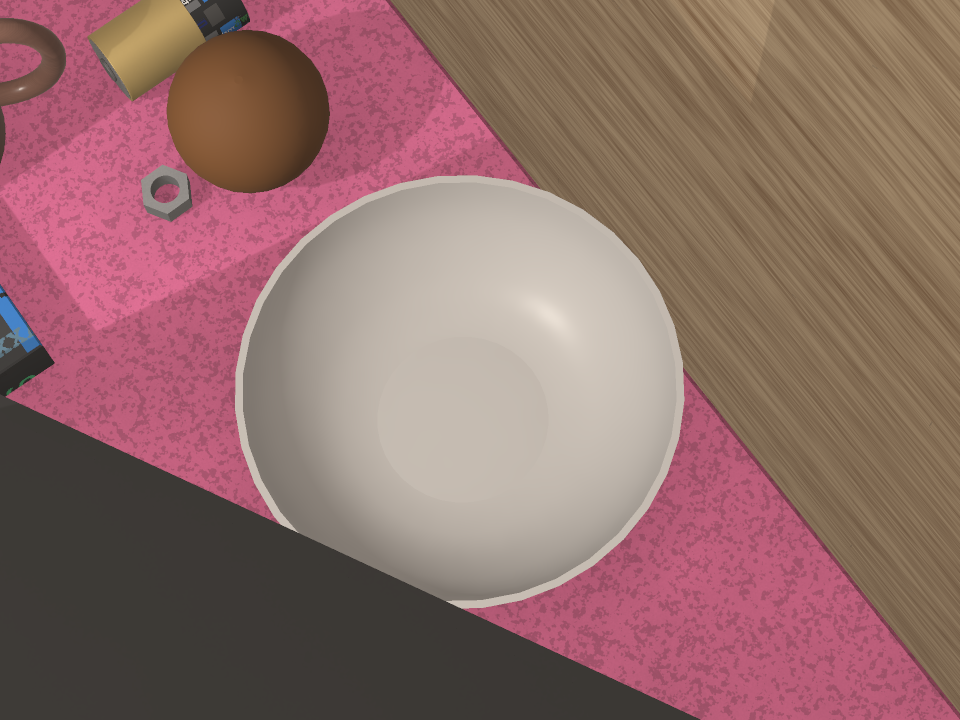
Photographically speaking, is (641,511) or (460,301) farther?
(460,301)

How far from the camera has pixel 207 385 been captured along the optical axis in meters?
0.960

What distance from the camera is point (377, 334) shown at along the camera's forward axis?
0.957m

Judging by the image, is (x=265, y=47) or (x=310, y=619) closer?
(x=310, y=619)

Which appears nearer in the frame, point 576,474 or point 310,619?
point 310,619

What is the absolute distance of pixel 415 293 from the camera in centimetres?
95.8

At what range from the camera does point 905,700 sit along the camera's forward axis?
0.917 m

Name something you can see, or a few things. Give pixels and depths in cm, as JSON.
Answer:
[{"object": "battery", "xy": [160, 38], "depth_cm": 96.9}, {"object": "nut", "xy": [160, 180], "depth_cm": 97.8}]

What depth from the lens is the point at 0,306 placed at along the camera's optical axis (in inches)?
37.11

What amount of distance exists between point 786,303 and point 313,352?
402 millimetres

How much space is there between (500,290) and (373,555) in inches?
4.88

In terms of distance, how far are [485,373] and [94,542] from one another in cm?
49.0

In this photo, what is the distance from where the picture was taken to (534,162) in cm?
157.7

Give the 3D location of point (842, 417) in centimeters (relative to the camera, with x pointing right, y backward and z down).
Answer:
(20.5, -131.3, 3.2)

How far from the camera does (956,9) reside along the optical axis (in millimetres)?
851

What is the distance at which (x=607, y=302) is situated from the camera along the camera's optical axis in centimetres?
93.8

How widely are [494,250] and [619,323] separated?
0.060 meters

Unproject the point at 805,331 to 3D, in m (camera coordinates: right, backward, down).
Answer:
(0.178, -1.271, -0.016)
